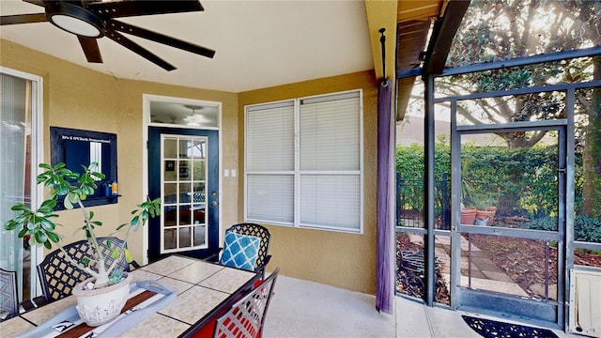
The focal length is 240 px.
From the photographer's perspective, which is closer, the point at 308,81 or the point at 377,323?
the point at 377,323

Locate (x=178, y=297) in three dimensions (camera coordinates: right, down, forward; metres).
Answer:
(-0.73, 0.77, 1.43)

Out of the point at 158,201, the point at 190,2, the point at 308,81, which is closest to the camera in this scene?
the point at 190,2

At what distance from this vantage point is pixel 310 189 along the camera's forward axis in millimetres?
3158

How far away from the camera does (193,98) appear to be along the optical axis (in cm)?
342

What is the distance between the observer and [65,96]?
8.61 ft

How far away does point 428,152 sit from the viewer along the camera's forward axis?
2.57 m

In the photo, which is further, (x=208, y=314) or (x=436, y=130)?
(x=436, y=130)

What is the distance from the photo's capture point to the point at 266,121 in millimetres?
3457

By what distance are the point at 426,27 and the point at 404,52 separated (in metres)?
0.39

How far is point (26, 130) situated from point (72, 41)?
3.38ft

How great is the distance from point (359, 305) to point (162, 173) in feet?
9.89

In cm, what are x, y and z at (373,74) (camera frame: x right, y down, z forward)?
(86, -112, 281)

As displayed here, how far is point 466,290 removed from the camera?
8.05 feet

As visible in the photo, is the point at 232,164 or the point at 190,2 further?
the point at 232,164

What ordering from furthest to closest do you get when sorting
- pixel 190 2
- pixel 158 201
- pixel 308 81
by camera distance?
pixel 308 81 → pixel 158 201 → pixel 190 2

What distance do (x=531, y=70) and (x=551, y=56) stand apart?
0.16 m

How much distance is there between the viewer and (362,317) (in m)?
2.33

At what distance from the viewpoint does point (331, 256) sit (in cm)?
299

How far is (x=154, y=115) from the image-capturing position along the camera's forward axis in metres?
3.31

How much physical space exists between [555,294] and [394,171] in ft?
5.92

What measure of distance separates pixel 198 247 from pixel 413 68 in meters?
3.68

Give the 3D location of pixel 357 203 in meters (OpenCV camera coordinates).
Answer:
(0.69, 0.42, 2.89)
